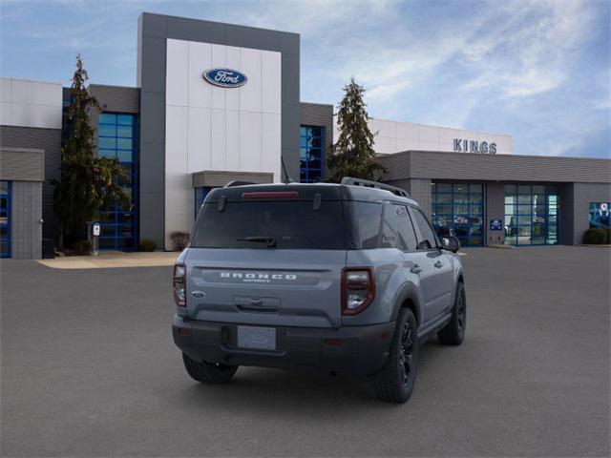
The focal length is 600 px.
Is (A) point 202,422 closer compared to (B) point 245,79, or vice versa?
(A) point 202,422

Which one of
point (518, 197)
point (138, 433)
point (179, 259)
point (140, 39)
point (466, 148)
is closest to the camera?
point (138, 433)

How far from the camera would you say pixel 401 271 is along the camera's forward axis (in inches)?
206

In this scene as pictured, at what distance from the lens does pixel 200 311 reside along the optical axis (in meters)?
5.04

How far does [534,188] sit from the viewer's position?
120 ft

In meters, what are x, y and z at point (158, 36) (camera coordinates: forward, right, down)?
(30.67, -7.46, -9.80)

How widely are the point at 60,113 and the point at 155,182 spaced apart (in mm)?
6174

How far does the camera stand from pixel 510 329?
28.2 feet

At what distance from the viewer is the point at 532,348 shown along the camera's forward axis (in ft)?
24.1

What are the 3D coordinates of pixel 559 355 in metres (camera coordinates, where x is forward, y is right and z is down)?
(6.98, 2.95, 1.47)

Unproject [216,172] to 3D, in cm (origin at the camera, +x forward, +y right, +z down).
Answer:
(2931, -435, -277)

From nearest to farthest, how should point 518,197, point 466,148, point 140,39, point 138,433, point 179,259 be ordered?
point 138,433, point 179,259, point 140,39, point 518,197, point 466,148

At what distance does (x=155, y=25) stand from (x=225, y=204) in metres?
28.1

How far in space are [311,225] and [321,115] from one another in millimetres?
32101

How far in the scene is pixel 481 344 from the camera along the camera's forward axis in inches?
298

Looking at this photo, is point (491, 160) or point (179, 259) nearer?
point (179, 259)

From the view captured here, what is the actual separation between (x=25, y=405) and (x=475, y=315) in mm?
7045

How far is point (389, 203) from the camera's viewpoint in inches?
224

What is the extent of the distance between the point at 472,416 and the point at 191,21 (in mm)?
30125

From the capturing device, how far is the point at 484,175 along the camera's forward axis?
109 feet

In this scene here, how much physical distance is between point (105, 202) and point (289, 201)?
24415 mm

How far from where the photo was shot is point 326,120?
36.4 metres

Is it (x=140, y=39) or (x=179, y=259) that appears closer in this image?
(x=179, y=259)
